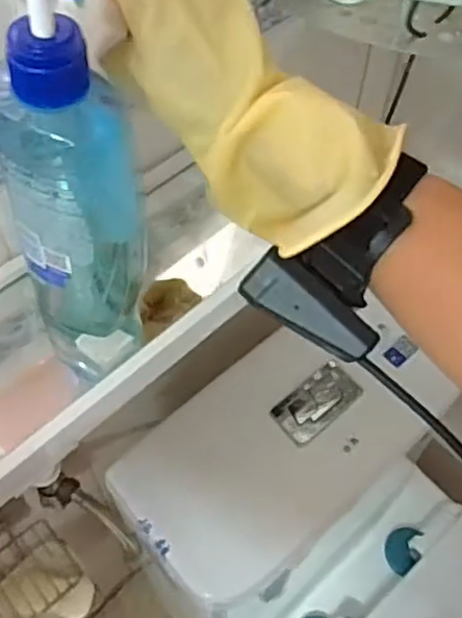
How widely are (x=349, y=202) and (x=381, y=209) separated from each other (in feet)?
0.049

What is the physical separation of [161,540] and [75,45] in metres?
0.449

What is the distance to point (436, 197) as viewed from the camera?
320 millimetres

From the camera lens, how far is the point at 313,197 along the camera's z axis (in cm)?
32.3

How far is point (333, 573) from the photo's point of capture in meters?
0.956

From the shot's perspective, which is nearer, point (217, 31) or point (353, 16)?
point (217, 31)

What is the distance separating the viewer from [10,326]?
553mm

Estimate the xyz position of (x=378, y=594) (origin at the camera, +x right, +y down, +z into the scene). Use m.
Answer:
(0.187, 0.359, 0.930)

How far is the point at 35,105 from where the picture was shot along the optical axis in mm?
297

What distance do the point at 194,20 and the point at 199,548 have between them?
45.3 cm

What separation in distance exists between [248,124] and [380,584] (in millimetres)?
782

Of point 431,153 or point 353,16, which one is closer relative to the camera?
point 353,16

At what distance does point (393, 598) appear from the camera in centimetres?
91.2

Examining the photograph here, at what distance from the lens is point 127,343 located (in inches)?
17.84

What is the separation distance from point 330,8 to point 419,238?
0.813 ft

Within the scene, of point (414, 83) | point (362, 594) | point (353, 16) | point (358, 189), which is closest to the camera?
point (358, 189)

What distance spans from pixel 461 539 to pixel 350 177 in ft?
2.507

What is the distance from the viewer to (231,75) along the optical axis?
1.070 ft

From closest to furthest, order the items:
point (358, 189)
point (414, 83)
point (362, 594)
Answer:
point (358, 189) < point (414, 83) < point (362, 594)

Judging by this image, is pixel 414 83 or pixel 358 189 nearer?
pixel 358 189

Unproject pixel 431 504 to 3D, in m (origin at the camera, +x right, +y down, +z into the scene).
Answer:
(0.278, 0.266, 0.995)

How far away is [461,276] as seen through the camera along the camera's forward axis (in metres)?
0.304

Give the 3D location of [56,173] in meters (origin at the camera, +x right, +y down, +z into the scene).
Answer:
(-0.090, -0.070, 0.340)
